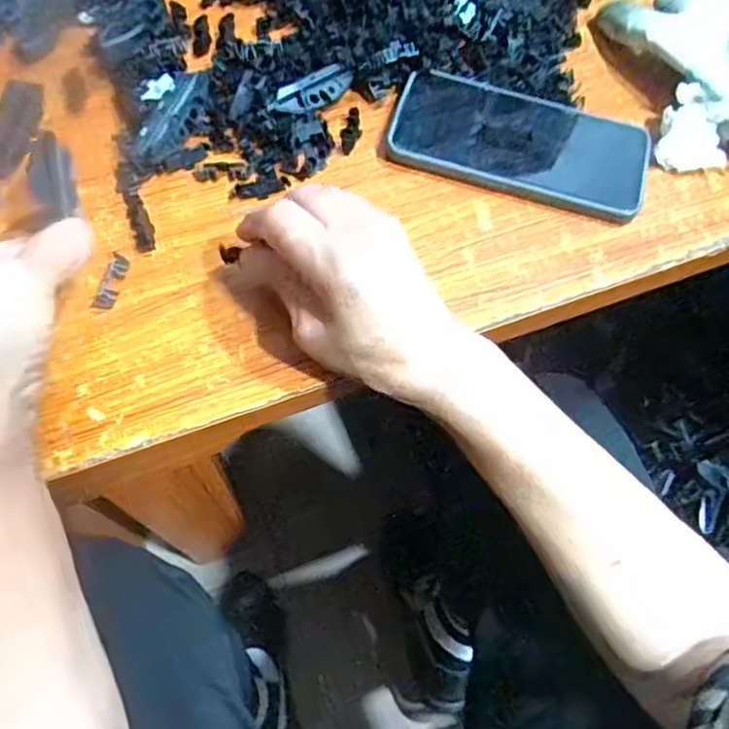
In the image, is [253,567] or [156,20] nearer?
[156,20]

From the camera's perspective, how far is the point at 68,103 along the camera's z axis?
430mm

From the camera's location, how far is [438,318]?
1.100 feet

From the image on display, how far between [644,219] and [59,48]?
413 millimetres

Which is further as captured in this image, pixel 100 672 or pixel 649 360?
pixel 649 360

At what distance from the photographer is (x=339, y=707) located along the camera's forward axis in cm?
79.7

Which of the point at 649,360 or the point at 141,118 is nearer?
the point at 141,118

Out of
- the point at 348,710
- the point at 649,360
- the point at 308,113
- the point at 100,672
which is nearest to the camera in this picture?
the point at 100,672

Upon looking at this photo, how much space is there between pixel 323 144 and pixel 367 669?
2.205 ft

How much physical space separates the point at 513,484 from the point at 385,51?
0.294m

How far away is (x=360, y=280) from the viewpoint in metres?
0.300

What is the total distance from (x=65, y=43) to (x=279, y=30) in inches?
5.90

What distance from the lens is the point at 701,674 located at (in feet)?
0.997

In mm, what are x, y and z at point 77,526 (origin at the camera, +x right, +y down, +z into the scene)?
(-333, 188, 745)

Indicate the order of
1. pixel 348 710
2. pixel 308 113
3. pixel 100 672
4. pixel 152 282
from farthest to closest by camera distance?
1. pixel 348 710
2. pixel 308 113
3. pixel 152 282
4. pixel 100 672

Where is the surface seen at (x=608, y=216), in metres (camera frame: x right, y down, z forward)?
(0.153, -0.093, 0.403)

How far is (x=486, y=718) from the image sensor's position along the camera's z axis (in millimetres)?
811

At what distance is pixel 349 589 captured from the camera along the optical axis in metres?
0.853

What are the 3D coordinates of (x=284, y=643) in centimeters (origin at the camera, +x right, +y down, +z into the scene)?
(-10.1, 35.1, 80.7)

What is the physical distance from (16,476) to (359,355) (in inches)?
6.13

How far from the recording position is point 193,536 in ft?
2.658

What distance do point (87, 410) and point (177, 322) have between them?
0.067m

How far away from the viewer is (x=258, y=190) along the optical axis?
399 millimetres
